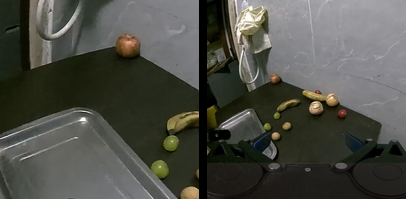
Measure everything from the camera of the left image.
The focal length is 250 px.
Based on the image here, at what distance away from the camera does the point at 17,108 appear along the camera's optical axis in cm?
45.4

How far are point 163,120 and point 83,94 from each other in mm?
169

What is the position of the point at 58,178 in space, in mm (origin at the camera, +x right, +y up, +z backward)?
(-60, -109, -334)

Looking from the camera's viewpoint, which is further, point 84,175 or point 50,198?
point 84,175

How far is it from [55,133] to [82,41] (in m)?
0.55

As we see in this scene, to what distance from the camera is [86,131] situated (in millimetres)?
414

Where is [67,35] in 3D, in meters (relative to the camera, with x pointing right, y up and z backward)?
(-0.125, 0.238, -0.901)

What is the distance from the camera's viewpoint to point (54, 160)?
0.36 metres

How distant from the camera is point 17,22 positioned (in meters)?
1.16

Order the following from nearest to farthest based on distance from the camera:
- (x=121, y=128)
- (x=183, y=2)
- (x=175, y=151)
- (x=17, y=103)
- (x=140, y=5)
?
(x=175, y=151) < (x=121, y=128) < (x=17, y=103) < (x=183, y=2) < (x=140, y=5)

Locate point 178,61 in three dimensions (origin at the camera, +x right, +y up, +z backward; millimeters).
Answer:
(194, 99, -592)

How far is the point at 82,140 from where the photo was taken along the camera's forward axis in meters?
0.40

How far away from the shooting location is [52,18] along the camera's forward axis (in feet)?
2.71

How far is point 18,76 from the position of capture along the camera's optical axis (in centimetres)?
54.3

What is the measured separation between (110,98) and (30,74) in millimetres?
198

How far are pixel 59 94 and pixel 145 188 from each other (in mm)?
263

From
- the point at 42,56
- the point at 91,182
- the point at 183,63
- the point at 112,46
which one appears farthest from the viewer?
the point at 42,56

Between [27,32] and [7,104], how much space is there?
1.608 ft

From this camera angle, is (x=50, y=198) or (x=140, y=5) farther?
(x=140, y=5)

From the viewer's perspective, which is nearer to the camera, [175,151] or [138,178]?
[138,178]

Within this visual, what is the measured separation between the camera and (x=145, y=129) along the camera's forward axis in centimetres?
43.3

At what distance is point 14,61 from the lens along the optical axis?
1246 mm
